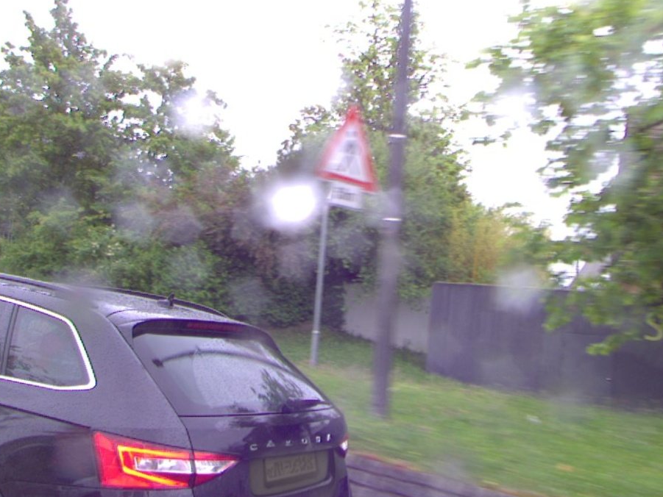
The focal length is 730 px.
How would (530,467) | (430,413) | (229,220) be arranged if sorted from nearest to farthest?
(530,467) < (430,413) < (229,220)

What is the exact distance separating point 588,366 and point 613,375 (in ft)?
2.18

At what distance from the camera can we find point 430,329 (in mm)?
23529

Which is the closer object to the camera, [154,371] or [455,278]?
[154,371]

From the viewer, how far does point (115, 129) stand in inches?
1078

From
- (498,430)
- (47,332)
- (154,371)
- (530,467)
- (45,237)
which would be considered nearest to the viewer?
(154,371)

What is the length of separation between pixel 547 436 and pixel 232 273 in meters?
15.9

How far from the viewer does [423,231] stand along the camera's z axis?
23867 mm

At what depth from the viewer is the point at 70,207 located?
88.7ft

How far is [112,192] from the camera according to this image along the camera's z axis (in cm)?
2481

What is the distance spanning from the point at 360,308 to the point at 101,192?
9930 millimetres

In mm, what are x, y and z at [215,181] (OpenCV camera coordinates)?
(-3518, -1933, 22342)

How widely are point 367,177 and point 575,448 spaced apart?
9.65ft

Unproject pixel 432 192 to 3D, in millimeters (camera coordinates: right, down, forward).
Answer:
(3040, -1603, 22208)

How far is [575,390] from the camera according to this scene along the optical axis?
19.6 metres

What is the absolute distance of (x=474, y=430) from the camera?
6.51 metres

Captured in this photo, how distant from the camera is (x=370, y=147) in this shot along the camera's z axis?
6.64 metres

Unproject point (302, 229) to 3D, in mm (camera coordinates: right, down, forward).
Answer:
(-905, -534, 22394)

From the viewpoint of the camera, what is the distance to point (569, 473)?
5.37 meters

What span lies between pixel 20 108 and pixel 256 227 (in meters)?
12.6

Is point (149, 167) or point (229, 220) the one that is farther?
point (149, 167)

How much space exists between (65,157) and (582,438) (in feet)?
82.3

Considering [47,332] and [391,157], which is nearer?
[47,332]
